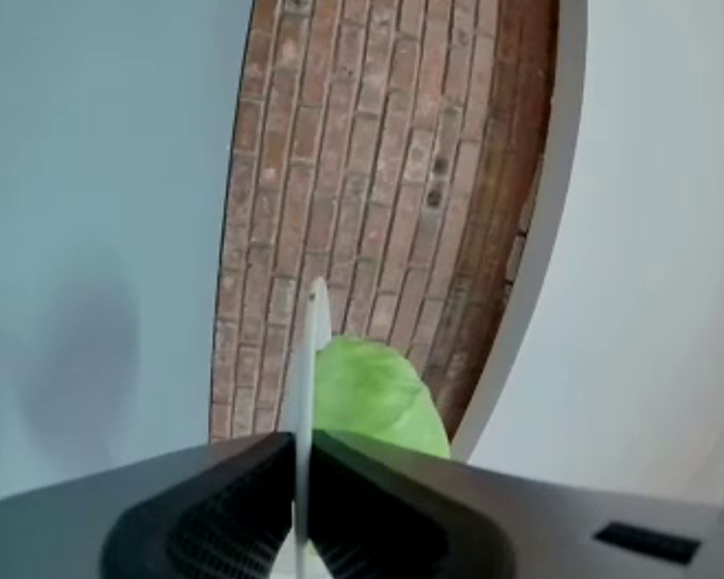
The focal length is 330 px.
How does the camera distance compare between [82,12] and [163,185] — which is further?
[163,185]

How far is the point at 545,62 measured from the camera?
0.637 meters

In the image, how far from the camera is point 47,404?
15.8 centimetres

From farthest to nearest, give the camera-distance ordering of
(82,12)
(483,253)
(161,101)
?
(483,253) → (161,101) → (82,12)

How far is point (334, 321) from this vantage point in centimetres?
73.8

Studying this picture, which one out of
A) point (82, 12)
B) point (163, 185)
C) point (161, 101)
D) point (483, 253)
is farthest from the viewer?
point (483, 253)

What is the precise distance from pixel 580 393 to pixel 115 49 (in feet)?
3.539

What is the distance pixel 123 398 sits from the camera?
0.279 meters

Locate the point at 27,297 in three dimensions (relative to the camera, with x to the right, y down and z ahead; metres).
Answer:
(-0.193, 0.007, 0.133)

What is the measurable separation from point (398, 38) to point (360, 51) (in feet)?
0.276

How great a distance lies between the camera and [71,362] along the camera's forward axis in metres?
0.185

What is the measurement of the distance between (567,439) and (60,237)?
1148mm

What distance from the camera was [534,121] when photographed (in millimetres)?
678

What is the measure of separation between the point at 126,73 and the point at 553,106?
0.778m

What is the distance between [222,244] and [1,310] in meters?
0.540

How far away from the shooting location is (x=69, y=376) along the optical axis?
182 mm

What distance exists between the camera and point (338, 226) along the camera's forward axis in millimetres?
672

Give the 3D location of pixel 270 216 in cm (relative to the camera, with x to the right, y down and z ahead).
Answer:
(-18.1, -14.9, 63.5)

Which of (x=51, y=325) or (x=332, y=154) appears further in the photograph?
(x=332, y=154)

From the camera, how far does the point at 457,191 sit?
0.698m

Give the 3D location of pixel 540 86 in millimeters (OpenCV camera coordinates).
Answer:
(422, -447, 654)

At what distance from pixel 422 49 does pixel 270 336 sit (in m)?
0.697

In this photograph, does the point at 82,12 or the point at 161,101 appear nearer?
the point at 82,12
